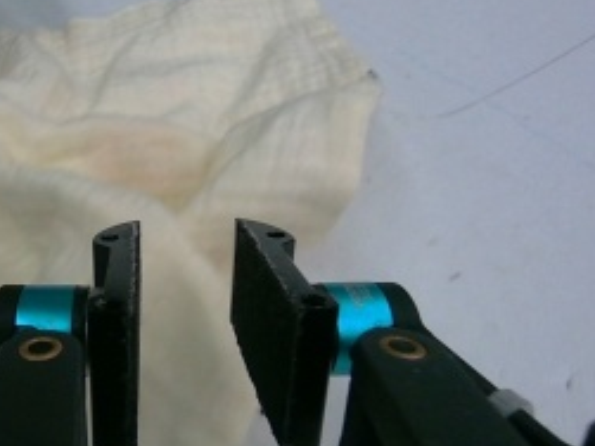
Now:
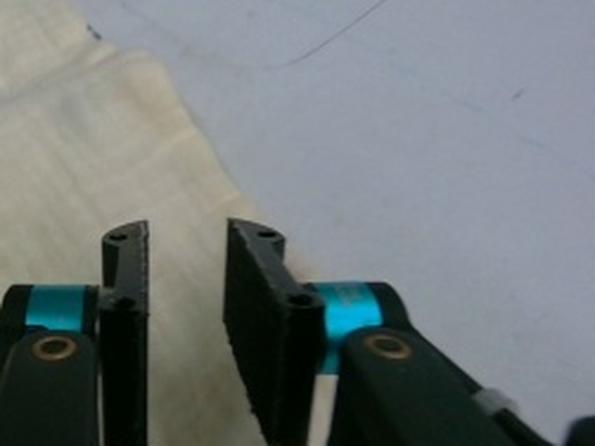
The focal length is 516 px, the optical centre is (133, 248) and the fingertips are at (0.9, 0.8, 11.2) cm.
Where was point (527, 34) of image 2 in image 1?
out of view
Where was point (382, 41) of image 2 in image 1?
[519, 109]
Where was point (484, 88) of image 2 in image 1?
out of view
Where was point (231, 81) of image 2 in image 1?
[391, 123]
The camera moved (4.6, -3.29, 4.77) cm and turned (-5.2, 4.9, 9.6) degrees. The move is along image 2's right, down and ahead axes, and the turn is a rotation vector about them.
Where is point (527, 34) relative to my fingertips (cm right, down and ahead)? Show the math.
In image 1: out of view, so can't triangulate
Depth by eye ≈ 16.1 cm
Right of the camera = (x - centre x) × depth / focal length = (527 - 133) × 16.1 / 516 = 12.3 cm
Down from the camera = (y - centre y) × depth / focal length = (34 - 248) × 16.1 / 516 = -6.7 cm
Offset = (right, down, depth) - fingertips = (12.3, -6.7, 16.1) - (0.9, 0.8, 11.2) = (11.4, -7.5, 4.9) cm
Between the fingers? no
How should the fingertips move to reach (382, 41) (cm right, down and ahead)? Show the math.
In image 1: (519, 109)
Lens distortion: small
With the camera's turn undone = (519, 109) rotated by (5.2, -4.9, -9.6) degrees = (435, 9)
Shift in x = 435 - 382 = 53 px
Pixels from centre = 435 - 133 = 302 px
Depth = (focal length × move right - pixels from centre × move ahead) / shift = (516 × 4.6 - 302 × 4.77) / 53 = (2373.6 - 1440.54) / 53 = 933.06 / 53 = 17.6 cm
Right of the camera = (x - centre x) × depth / focal length = (382 - 133) × 17.6 / 516 = 8.5 cm
Down from the camera = (y - centre y) × depth / focal length = (41 - 248) × 17.6 / 516 = -7.1 cm
Offset = (right, down, depth) - fingertips = (8.5, -7.1, 17.6) - (0.9, 0.8, 11.2) = (7.6, -7.9, 6.4) cm
Between the fingers? no
